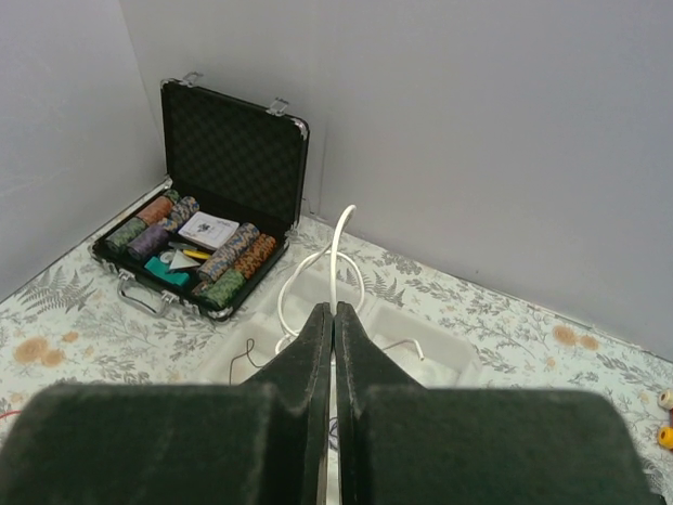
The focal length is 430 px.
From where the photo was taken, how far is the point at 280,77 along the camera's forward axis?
714 millimetres

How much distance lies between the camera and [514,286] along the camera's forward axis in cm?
76.3

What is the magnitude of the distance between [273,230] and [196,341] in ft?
0.801

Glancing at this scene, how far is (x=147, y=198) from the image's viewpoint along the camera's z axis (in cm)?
89.5

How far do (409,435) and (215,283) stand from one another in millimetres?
705

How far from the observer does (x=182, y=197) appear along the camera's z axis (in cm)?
84.7

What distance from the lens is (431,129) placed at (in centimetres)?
64.8

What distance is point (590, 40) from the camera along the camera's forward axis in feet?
1.602

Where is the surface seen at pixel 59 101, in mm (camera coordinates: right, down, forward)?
(-471, -257, 721)

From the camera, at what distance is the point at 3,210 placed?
2.308 feet

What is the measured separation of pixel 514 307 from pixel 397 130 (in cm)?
36.8

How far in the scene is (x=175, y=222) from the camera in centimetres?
80.4

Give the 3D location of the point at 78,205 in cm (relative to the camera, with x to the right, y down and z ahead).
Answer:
(-50.4, -9.2, 83.0)

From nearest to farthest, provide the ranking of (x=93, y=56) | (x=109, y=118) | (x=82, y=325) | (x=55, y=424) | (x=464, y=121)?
(x=55, y=424) < (x=464, y=121) < (x=82, y=325) < (x=93, y=56) < (x=109, y=118)

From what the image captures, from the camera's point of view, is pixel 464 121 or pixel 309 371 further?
pixel 464 121

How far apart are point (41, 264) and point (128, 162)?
0.872ft

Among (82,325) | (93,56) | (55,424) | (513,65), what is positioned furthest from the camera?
(93,56)

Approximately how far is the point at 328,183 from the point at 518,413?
796 mm

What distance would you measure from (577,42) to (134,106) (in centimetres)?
78.7

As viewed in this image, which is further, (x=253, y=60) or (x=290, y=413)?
(x=253, y=60)

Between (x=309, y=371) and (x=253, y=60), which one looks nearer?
(x=309, y=371)

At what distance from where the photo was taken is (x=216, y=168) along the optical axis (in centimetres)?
81.7

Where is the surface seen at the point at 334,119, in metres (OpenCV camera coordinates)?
(-0.003, -0.223, 0.719)
